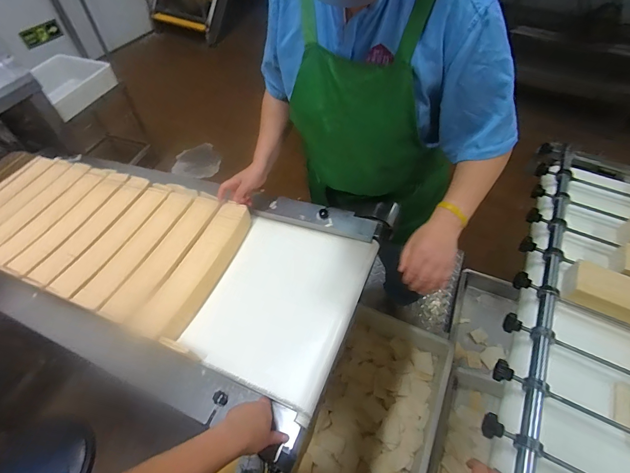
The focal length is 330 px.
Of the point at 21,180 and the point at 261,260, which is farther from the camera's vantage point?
the point at 21,180

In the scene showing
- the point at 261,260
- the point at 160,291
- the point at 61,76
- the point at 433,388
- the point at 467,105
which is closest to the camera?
the point at 467,105

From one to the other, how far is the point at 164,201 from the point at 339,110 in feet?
1.82

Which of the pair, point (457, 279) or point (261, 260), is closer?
point (261, 260)

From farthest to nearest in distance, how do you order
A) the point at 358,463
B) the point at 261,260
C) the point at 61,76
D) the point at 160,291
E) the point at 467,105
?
the point at 61,76, the point at 358,463, the point at 261,260, the point at 160,291, the point at 467,105

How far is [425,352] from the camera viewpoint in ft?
4.35

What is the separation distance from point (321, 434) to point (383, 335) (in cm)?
46.2

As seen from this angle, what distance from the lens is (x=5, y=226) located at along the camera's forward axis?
956mm

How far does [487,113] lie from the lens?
600 mm

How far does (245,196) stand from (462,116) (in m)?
0.54

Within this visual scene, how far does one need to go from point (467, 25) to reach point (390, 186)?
36.2 centimetres

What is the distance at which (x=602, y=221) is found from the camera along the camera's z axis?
2.451 feet

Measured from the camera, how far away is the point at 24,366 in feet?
5.31

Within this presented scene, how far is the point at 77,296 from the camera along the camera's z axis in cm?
75.9

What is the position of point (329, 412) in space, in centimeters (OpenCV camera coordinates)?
(5.0, 61.2, 115.6)

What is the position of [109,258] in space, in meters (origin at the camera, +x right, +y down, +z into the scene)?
(-0.507, 0.055, 0.819)

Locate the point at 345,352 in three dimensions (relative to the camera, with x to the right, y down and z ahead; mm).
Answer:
(117, 444, 1275)

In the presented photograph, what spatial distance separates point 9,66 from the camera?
105.2 cm

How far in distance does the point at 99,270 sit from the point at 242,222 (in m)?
0.36

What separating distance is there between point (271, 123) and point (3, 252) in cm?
79.1

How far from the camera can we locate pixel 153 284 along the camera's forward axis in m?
0.75

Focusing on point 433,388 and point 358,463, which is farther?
point 433,388

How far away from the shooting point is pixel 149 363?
681 mm
